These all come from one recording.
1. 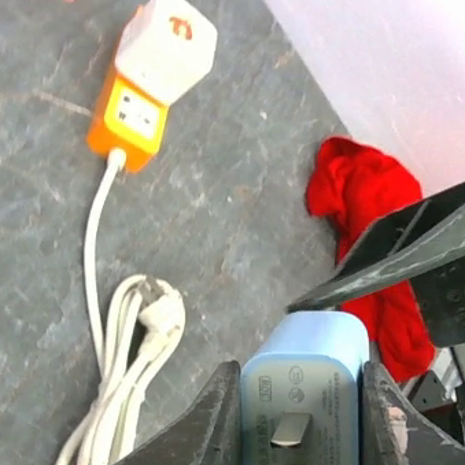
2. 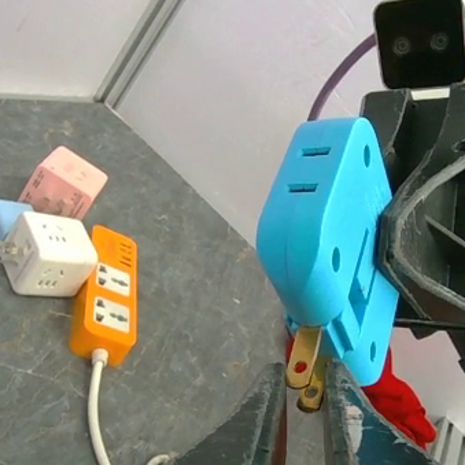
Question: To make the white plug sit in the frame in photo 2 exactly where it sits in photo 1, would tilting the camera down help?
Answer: yes

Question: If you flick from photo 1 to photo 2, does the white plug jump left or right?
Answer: left

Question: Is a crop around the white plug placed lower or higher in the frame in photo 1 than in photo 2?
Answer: higher

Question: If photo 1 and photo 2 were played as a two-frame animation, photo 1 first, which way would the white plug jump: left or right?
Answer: left

